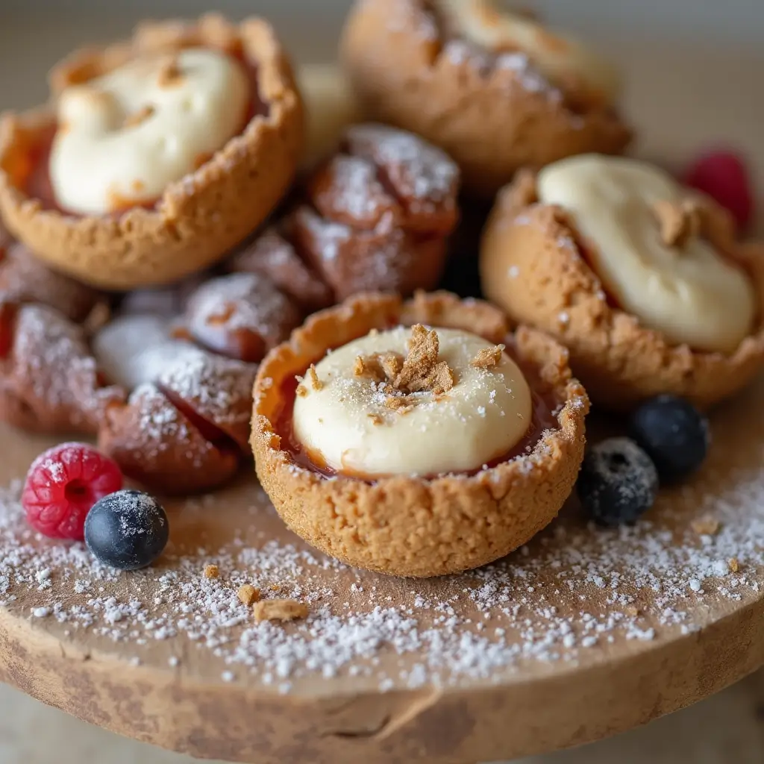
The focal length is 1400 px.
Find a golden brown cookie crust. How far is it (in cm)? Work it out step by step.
Pixel: (407, 501)
Edge pixels: (251, 437), (574, 474)
Size in pixels = √((574 − 251)² + (474 − 437)²) = 325 px
Physical size ≈ 5.4 cm
Depth = focal length × physical size ÷ size in pixels = 1400 × 5.4 ÷ 325 = 23.3 cm
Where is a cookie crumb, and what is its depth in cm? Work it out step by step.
Pixel: (424, 365)
Edge pixels: (421, 324), (425, 391)
Size in pixels = √((425 − 421)² + (391 − 324)²) = 67 px
Physical size ≈ 1.2 cm
Depth = focal length × physical size ÷ size in pixels = 1400 × 1.2 ÷ 67 = 25.1 cm
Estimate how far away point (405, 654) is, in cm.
22.4
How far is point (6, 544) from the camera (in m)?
0.250
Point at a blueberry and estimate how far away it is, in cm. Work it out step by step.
Pixel: (616, 481)
Edge pixels: (614, 525), (619, 438)
Size in pixels = √((619 − 614)² + (525 − 438)²) = 87 px
Physical size ≈ 1.6 cm
Depth = focal length × physical size ÷ size in pixels = 1400 × 1.6 ÷ 87 = 25.7 cm
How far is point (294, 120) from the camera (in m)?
0.278
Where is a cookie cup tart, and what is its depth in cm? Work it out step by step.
Pixel: (416, 433)
Edge pixels: (254, 425), (583, 439)
Size in pixels = √((583 − 254)² + (439 − 425)²) = 329 px
Physical size ≈ 5.6 cm
Depth = focal length × physical size ÷ size in pixels = 1400 × 5.6 ÷ 329 = 23.8 cm
